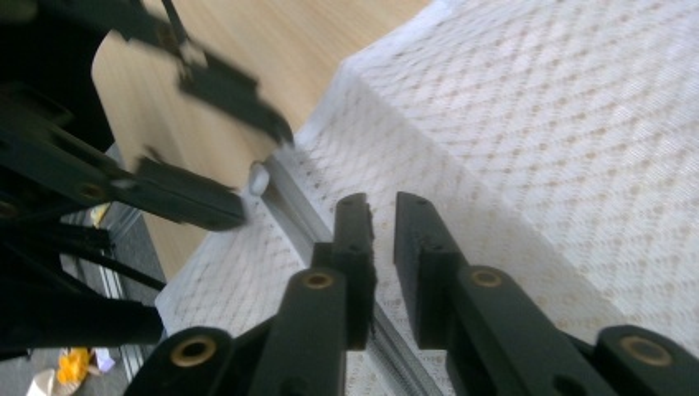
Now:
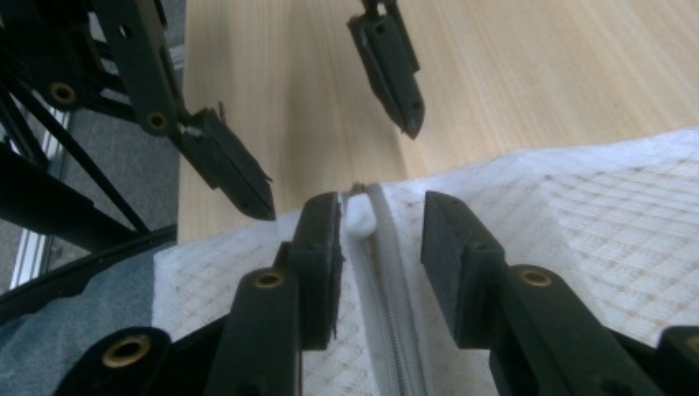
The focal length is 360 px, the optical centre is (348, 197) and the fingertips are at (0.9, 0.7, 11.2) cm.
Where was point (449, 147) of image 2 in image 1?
[304, 86]
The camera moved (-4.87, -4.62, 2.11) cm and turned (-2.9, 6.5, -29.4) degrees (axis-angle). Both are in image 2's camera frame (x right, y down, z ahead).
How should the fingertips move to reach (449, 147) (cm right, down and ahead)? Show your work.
Same point in image 1: (304, 86)
Lens distortion: small
Without the rotation = (304, 86) rotated by (2.9, -6.5, 29.4) degrees = (330, 47)
Parallax in x = 330 - 449 = -119 px
Pixels from centre = 330 - 348 = -18 px
Depth = (focal length * move right - pixels from centre * move ahead) / parallax = (360 * (-4.87) - (-18) * 2.11) / (-119) = (-1753.2 - (-37.98)) / (-119) = -1715.22 / (-119) = 14.4 cm
Right of the camera = (x - centre x) * depth / focal length = (449 - 348) * 14.4 / 360 = 4.0 cm
Down from the camera = (y - centre y) * depth / focal length = (147 - 197) * 14.4 / 360 = -2.0 cm
From the fingertips = (right, down, depth) - fingertips = (4.0, -2.0, 14.4) - (0.9, 0.7, 11.2) = (3.1, -2.7, 3.2) cm
Between the fingers? no
